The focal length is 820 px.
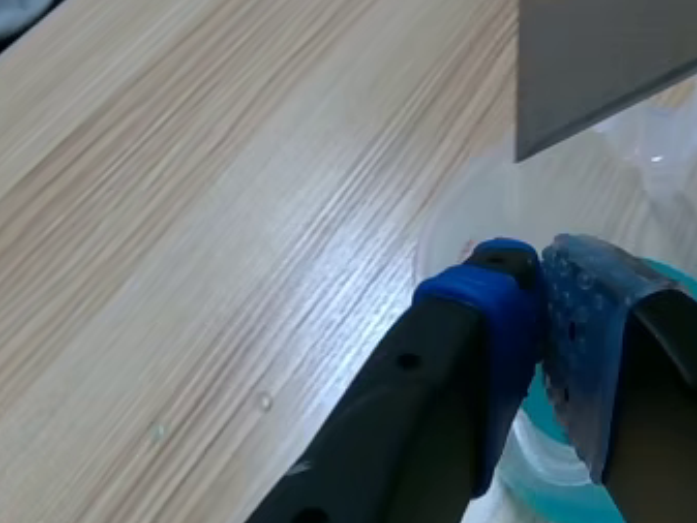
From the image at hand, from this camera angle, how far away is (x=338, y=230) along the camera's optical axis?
312mm

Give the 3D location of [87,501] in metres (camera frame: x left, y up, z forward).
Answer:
(0.081, -0.076, 0.273)

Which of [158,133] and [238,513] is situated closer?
[238,513]

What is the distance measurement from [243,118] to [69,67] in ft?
0.330

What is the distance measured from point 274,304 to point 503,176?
11.8 centimetres

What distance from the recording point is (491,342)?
0.105 m

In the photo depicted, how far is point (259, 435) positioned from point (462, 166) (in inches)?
4.98

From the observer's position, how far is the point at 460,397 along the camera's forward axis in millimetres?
94

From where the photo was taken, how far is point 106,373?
29.9cm

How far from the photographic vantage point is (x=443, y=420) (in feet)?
0.287

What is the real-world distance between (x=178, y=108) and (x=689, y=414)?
317 millimetres

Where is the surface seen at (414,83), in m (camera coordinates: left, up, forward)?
(-0.029, 0.076, 0.347)

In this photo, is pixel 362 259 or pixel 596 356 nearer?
pixel 596 356

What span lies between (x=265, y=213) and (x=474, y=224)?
0.130m

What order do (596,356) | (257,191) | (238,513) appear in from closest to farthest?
1. (596,356)
2. (238,513)
3. (257,191)

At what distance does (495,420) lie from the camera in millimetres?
114

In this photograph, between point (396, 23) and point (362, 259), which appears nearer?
point (362, 259)

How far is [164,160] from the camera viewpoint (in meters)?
0.353

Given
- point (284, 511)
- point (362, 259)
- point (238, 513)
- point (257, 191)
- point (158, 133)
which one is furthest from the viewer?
point (158, 133)

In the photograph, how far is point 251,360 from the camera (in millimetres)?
289

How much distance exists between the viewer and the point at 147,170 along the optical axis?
351 millimetres

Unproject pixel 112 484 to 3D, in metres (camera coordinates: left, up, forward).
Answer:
(0.074, -0.071, 0.275)

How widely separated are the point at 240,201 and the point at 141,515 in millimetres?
123
